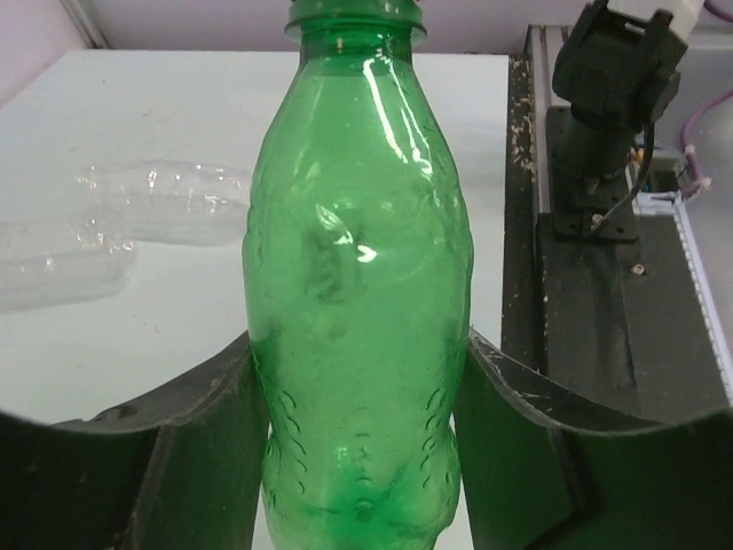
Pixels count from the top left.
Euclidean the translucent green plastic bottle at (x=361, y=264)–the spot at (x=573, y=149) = 39.2 cm
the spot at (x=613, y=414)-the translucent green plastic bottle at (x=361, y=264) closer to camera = The spot at (x=613, y=414)
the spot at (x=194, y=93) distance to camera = 61.1 cm
